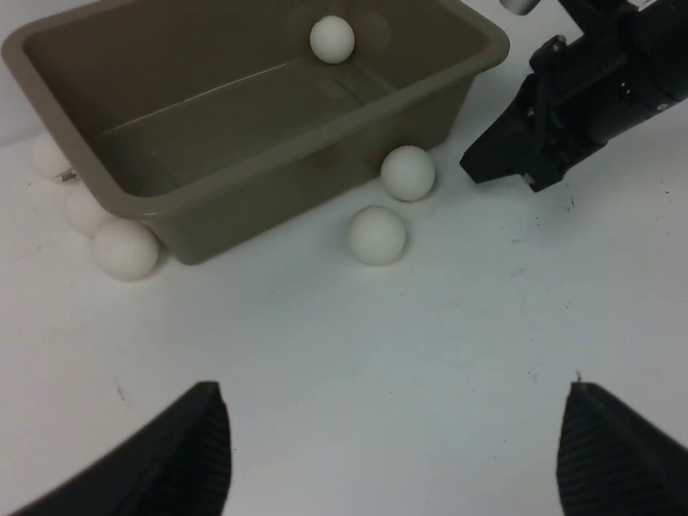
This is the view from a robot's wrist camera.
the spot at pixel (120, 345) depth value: 40.9 cm.
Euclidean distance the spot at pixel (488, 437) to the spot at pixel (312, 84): 35.5 cm.
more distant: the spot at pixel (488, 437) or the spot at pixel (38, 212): The spot at pixel (38, 212).
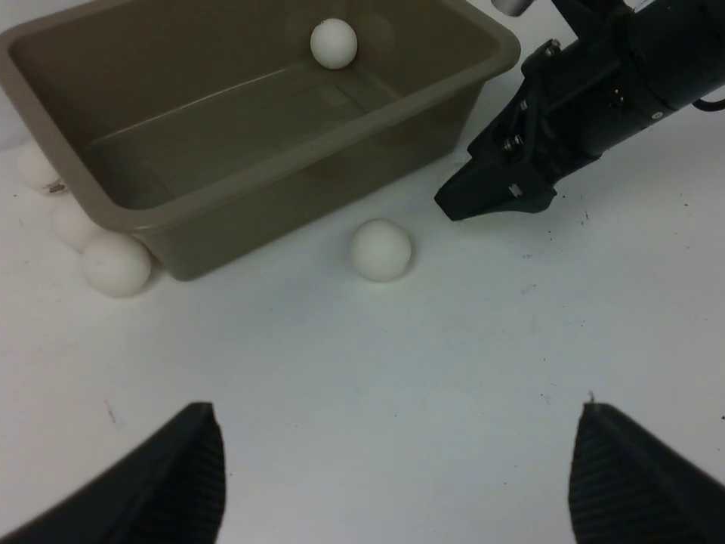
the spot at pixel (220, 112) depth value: 56.0 cm.
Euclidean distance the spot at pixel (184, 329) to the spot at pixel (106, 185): 14.6 cm.
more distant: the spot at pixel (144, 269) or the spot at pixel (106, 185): The spot at pixel (106, 185).
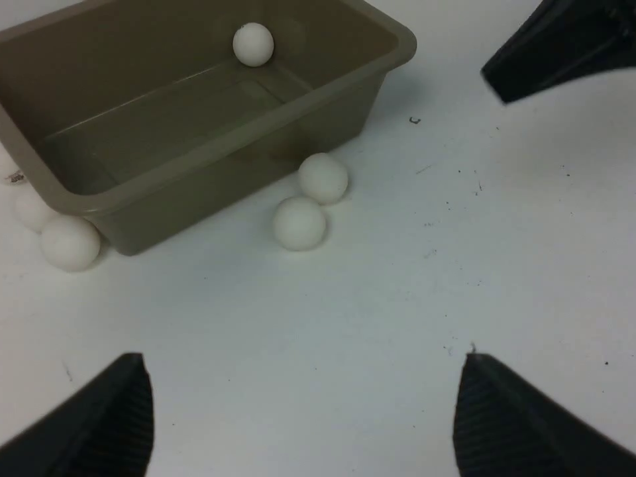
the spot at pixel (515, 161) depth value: 53.1 cm.
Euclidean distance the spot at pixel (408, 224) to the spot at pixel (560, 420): 38.8 cm.
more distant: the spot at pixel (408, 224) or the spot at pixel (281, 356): The spot at pixel (408, 224).
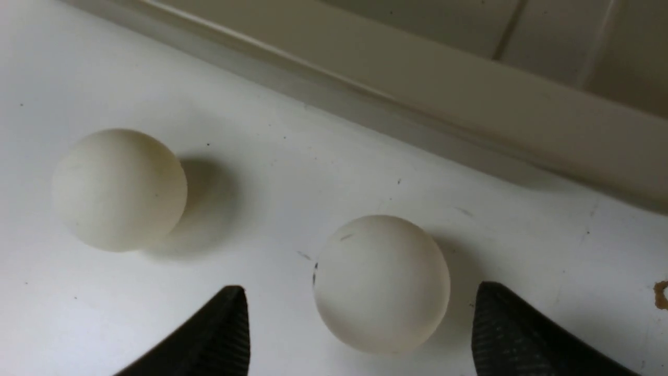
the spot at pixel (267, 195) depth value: 17.4 cm.
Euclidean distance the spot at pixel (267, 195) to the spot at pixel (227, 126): 3.3 cm.
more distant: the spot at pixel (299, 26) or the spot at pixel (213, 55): The spot at pixel (213, 55).
